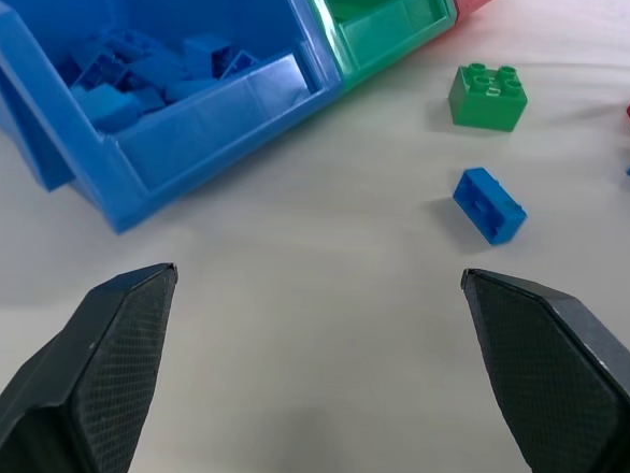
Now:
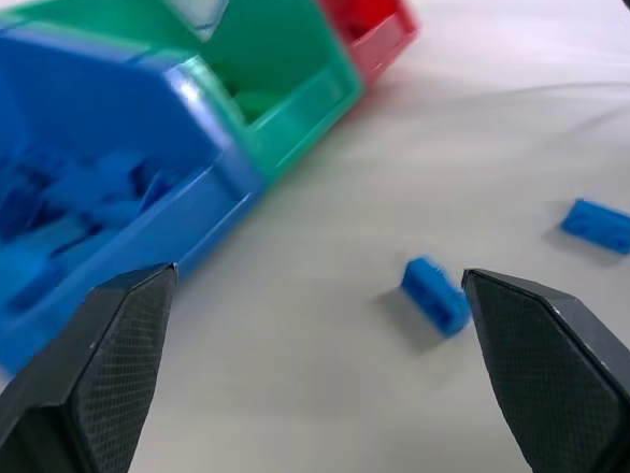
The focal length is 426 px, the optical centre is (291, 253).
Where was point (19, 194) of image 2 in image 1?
[106, 63]
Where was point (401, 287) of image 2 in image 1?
[454, 196]
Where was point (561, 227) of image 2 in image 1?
[627, 173]
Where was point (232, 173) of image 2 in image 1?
[312, 59]
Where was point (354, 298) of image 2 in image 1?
[407, 200]
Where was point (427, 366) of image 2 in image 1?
[470, 265]
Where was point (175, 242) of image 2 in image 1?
[251, 109]
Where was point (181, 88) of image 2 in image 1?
out of view
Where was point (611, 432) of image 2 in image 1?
on the gripper
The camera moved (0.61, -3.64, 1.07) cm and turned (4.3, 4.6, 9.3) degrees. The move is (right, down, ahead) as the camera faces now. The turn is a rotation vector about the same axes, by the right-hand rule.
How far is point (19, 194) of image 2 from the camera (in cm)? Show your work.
Match in image 1: (106, 63)
Lens distortion: small
With the camera's turn undone = (106, 63) rotated by (-4.3, -4.6, -9.3) degrees = (43, 128)
Parallax in y = 128 - 194 = -66 px
Pixels from centre = 128 - 253 = -125 px
Depth = (focal length * move down - pixels from centre * move ahead) / parallax = (426 * (-3.64) - (-125) * 1.07) / (-66) = (-1550.64 - (-133.75)) / (-66) = -1416.89 / (-66) = 21.5 cm
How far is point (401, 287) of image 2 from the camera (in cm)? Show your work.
Match in image 1: (454, 196)
Lens distortion: small
With the camera's turn undone = (454, 196) rotated by (-4.3, -4.6, -9.3) degrees = (406, 207)
Parallax in y = 207 - 287 = -80 px
Pixels from centre = 207 - 253 = -46 px
Depth = (focal length * move down - pixels from centre * move ahead) / parallax = (426 * (-3.64) - (-46) * 1.07) / (-80) = (-1550.64 - (-49.22)) / (-80) = -1501.42 / (-80) = 18.8 cm
